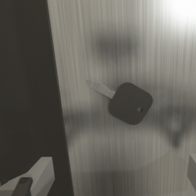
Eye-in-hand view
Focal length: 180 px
**What vertical offset, in the gripper frame, lies between the key located at x=125, y=101 and the gripper's approach axis in mm?**
In tool coordinates, the vertical delta from the gripper's pointing axis to the key located at x=125, y=101 is 45 millimetres up.

**How far should the hand move laterally to line up with the key located at x=125, y=101 in mm?**
Relative to the jaws, the side-to-side position of the key located at x=125, y=101 is 3 millimetres right.

